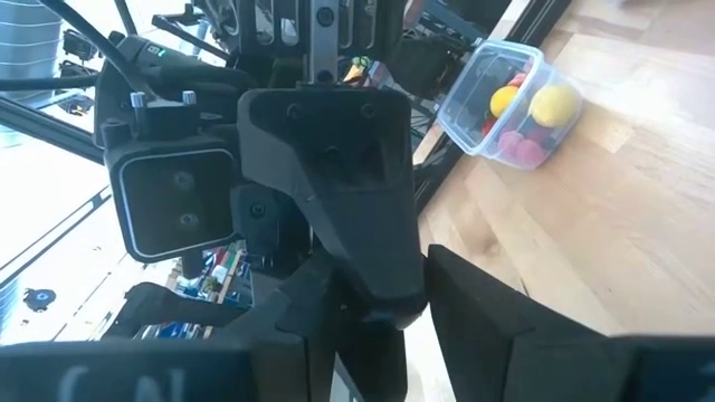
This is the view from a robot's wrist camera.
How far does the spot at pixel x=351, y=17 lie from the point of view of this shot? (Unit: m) 0.134 metres
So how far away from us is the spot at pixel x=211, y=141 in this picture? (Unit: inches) 6.1 inches
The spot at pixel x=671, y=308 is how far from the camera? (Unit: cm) 23.4 centimetres
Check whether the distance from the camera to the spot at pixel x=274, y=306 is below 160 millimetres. yes
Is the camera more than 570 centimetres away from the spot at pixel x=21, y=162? no
